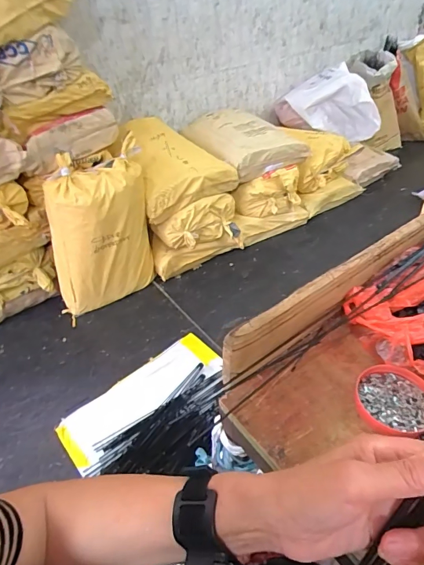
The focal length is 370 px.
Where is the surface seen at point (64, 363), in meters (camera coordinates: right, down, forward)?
(-0.579, 0.318, 1.455)

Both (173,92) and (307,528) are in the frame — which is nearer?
(307,528)

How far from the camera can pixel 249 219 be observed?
6.344 ft

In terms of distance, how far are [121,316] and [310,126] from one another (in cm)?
160.7

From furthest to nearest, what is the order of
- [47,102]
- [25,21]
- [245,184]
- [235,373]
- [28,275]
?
[245,184] → [28,275] → [47,102] → [25,21] → [235,373]

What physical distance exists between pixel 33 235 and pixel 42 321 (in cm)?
38.9

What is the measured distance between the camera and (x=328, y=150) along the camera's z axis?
6.568 ft

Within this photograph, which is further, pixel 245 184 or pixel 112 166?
pixel 245 184

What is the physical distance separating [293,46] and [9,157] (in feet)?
6.02

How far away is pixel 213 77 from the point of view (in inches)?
83.15

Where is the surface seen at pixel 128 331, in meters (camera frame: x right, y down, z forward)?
(-0.354, 0.210, 1.573)

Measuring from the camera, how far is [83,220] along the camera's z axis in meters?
1.41

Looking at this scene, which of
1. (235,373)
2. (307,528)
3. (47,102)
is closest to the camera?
(307,528)

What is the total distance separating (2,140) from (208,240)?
0.93 meters

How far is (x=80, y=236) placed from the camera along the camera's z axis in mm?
1449

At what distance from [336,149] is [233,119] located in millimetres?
578

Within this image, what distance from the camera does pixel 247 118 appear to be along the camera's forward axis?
206.1 cm

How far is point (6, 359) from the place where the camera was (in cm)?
149.0

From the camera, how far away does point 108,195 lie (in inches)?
55.81

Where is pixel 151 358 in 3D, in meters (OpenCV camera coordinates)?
(-0.235, 0.294, 1.445)

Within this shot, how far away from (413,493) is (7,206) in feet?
5.15

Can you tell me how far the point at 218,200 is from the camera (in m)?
1.73

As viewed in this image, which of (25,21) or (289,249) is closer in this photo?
(25,21)
